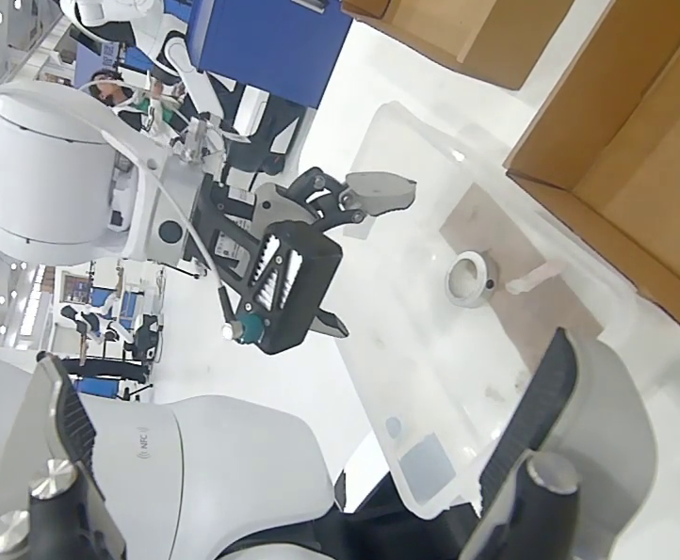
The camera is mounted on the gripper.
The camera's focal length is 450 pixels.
- Please compare the spot at (579, 91) and the spot at (288, 446) and say which is nearer to the camera.
a. the spot at (288, 446)
b. the spot at (579, 91)
- b. the spot at (579, 91)
- Need depth of the spot at (454, 114) from the camera.
a. 48.8cm
b. 23.2cm
c. 102.7cm
- a. 48.8cm
- Is it the spot at (271, 55) or the spot at (88, 158) that's farther from the camera?
a. the spot at (271, 55)
b. the spot at (88, 158)
- a. the spot at (271, 55)
